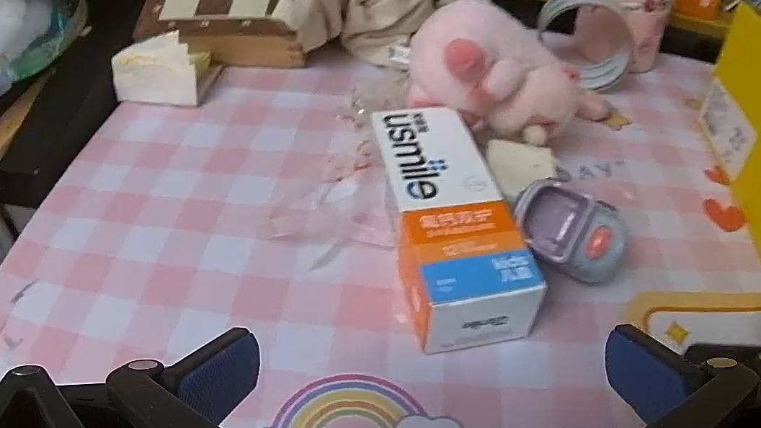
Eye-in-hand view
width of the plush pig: 7 cm
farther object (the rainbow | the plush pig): The plush pig
